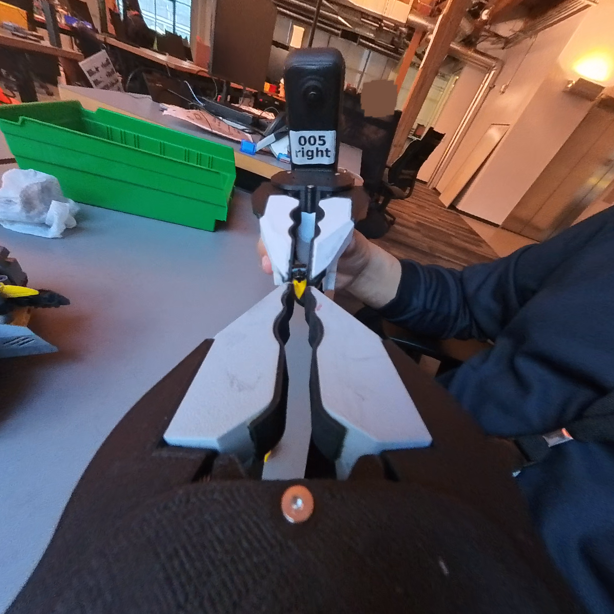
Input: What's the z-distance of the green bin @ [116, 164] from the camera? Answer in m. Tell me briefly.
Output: That's 0.386 m.
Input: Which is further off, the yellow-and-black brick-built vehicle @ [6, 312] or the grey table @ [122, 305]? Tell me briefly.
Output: The grey table is deeper.
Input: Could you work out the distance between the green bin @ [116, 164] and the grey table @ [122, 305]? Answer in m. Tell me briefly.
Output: That's roughly 0.237 m.
